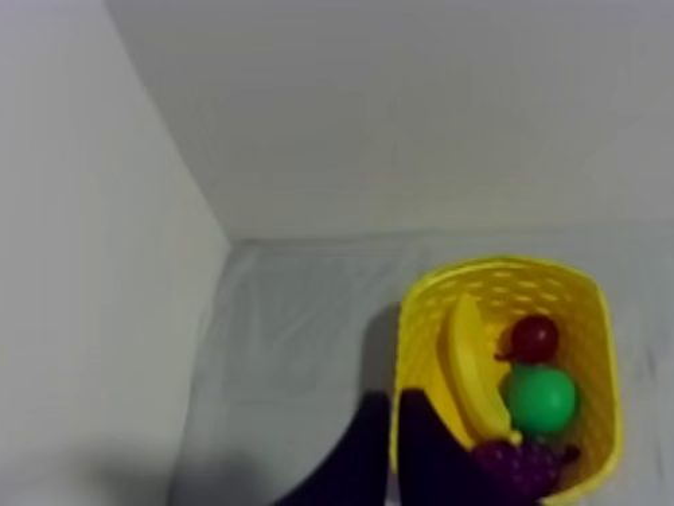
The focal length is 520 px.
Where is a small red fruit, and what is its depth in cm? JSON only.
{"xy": [536, 337], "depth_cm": 50.1}
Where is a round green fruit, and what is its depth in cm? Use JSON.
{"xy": [542, 400], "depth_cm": 44.0}
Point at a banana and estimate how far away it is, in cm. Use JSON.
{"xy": [467, 372], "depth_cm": 47.9}
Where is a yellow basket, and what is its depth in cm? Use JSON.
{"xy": [507, 269], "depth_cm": 49.0}
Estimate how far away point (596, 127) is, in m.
0.504
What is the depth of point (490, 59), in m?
0.460
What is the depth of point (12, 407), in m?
0.291
